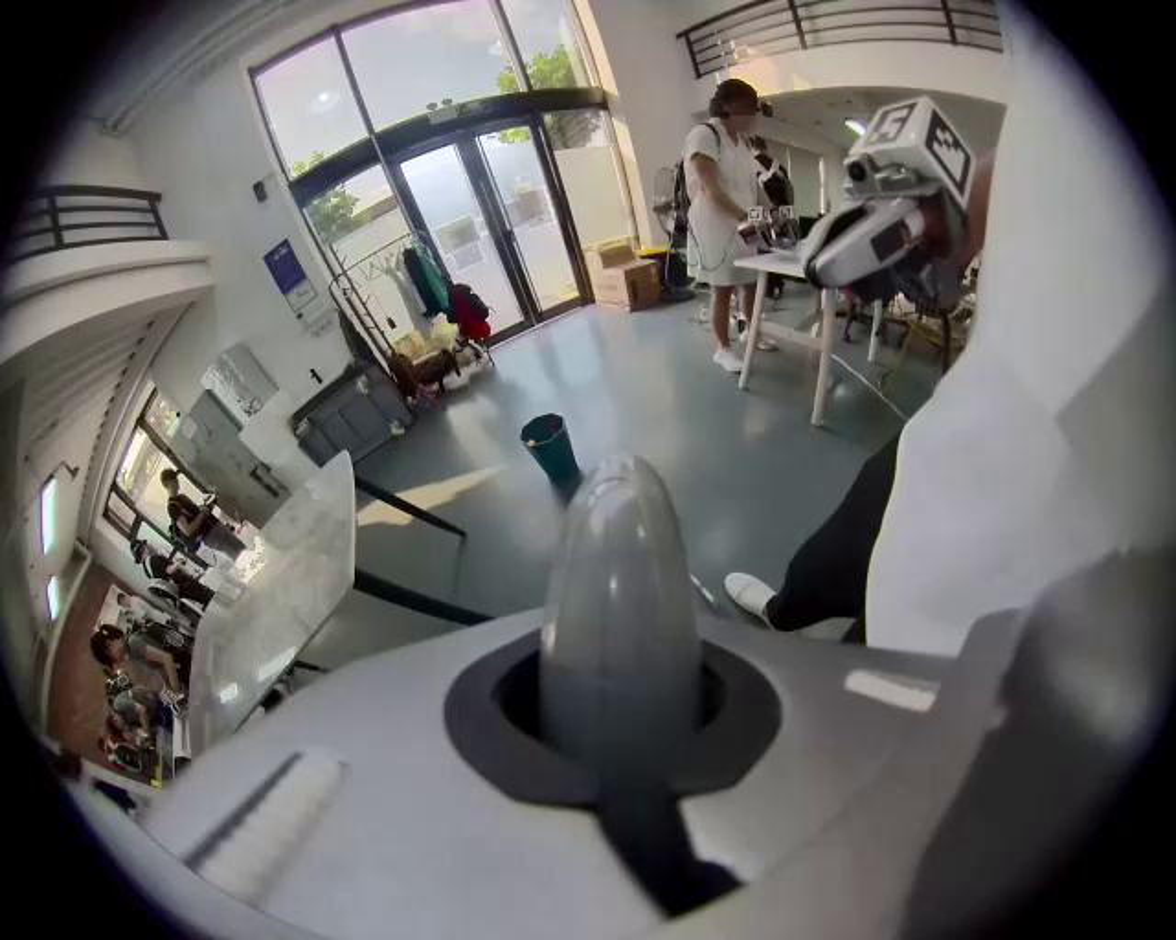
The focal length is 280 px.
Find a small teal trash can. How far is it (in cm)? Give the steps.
Pixel: (561, 458)
Endpoints: (538, 418), (558, 481)
Size in pixels = √((558 - 538)² + (481 - 418)²) = 66 px
True size ≈ 31.8 cm
Distance from the camera = focal length · true size / size in pixels = 280 · 31.8 / 66 = 134.9 cm
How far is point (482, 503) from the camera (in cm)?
139.1
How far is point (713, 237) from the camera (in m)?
1.075
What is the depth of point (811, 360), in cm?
148.5
